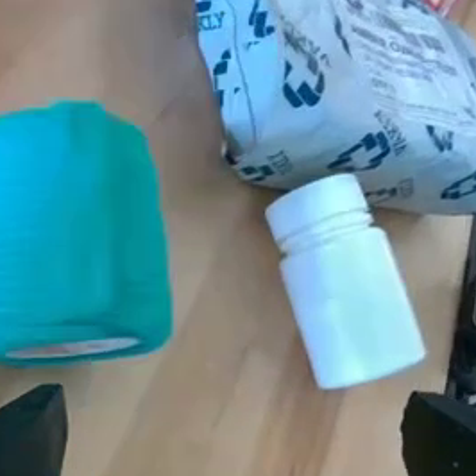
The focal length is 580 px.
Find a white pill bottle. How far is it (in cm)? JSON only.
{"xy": [349, 301], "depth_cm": 20.3}
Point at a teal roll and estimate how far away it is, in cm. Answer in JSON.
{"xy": [56, 203], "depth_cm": 12.6}
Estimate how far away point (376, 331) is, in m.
0.200
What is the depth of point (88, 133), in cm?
12.8
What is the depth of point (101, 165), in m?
0.128
